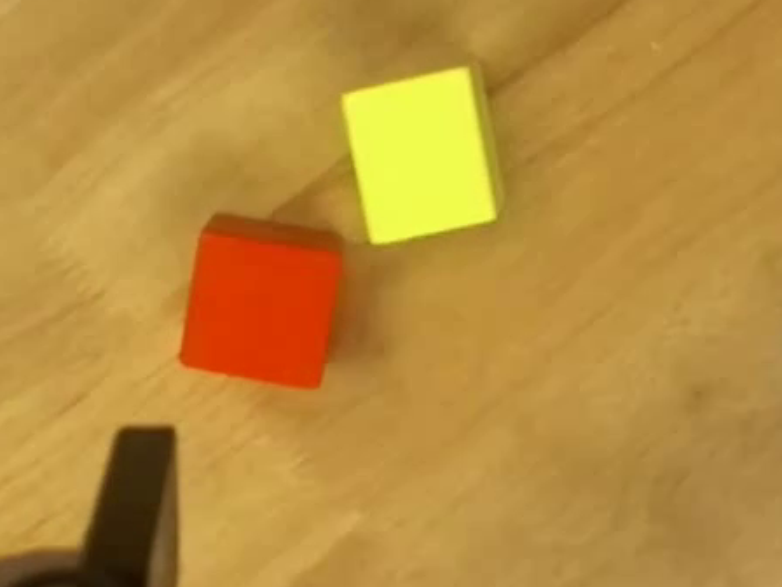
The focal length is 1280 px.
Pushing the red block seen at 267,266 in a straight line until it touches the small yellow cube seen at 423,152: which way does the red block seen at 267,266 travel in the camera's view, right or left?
right
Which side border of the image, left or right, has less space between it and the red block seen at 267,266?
left
